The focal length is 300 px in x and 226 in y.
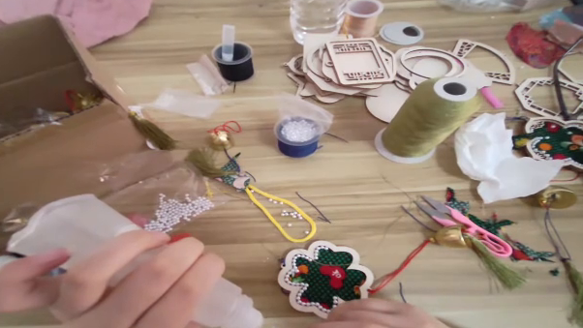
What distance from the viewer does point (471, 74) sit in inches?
14.75

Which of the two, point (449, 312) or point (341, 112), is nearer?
point (449, 312)

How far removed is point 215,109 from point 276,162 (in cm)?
11.8

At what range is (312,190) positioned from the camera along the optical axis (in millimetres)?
311

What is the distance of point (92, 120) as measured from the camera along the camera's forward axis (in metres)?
0.196

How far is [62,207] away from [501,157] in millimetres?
367

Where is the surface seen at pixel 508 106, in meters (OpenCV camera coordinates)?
(0.249, -0.087, 0.366)

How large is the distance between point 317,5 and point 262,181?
0.280 meters

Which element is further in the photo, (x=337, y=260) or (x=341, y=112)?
(x=341, y=112)

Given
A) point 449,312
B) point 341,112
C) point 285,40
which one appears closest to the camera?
point 449,312

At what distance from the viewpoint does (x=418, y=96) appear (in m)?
0.248

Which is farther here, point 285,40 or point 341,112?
point 285,40

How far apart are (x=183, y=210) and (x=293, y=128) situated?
0.156 metres

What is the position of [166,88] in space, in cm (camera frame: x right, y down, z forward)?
(-16.1, -12.6, 38.3)

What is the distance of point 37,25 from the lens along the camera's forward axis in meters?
0.207

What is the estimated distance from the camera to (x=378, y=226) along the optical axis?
292 mm

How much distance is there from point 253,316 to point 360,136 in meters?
0.260

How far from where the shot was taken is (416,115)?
25.7 centimetres

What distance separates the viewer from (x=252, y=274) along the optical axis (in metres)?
0.270

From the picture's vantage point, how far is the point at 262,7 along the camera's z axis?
0.464 m

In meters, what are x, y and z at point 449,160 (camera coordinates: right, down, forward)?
(0.168, -0.004, 0.334)

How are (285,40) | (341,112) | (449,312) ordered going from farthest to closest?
(285,40), (341,112), (449,312)

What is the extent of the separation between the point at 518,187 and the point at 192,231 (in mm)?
314
